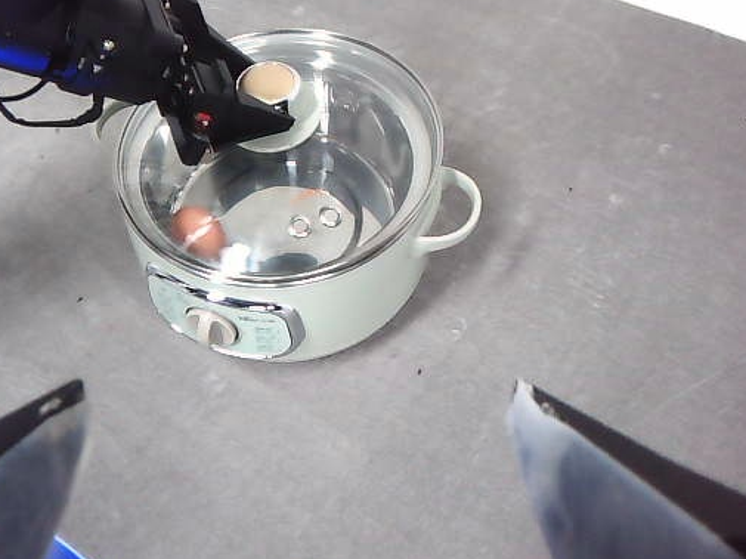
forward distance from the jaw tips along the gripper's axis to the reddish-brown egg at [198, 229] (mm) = 406
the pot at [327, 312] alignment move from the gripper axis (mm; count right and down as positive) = (19, 124)
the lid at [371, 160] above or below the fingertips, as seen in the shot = above
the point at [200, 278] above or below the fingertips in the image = above
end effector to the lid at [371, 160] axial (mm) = 437
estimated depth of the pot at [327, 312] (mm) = 464
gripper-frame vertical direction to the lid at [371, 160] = down
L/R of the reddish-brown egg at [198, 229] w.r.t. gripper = left
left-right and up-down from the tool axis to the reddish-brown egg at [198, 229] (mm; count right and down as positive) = (-83, 96)
